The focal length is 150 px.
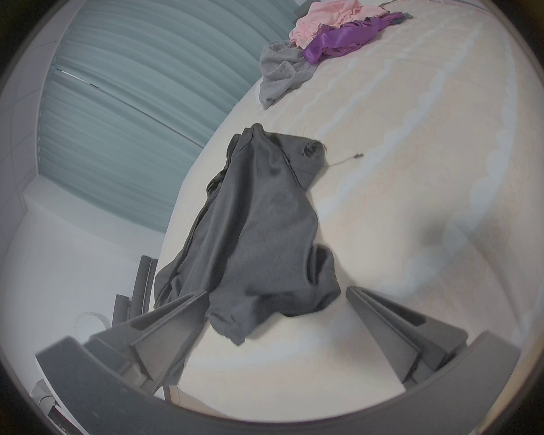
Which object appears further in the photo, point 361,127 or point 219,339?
point 219,339

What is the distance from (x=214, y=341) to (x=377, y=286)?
0.19m

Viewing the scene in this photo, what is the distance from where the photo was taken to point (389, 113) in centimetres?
9.7

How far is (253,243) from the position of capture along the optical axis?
139 mm

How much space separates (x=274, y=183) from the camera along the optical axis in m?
0.14

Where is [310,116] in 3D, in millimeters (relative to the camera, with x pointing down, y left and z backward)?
(-137, -52, -179)

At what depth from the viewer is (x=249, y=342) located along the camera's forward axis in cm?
11.6

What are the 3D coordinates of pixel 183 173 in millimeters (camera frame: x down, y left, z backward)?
(-519, 1035, -1583)

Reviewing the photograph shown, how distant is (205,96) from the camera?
3.575 ft

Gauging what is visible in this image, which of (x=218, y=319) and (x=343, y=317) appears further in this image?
(x=218, y=319)

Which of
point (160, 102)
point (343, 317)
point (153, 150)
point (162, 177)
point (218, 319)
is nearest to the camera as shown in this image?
point (343, 317)

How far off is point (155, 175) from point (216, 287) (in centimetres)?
195.8

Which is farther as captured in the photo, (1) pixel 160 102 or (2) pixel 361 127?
(1) pixel 160 102

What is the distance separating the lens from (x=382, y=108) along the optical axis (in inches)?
4.04

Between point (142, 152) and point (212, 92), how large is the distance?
986 mm

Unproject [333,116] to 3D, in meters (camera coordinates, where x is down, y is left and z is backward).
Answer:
(-0.117, -0.071, -0.147)

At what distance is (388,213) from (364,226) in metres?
0.02

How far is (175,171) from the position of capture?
5.042 ft

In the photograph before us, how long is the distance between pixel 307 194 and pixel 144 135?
1.87 metres

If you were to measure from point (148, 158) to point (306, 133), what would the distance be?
75.39 inches

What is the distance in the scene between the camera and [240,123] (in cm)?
46.7

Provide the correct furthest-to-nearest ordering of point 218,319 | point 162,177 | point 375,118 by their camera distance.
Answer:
point 162,177 > point 218,319 > point 375,118

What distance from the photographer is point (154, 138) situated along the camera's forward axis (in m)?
1.20
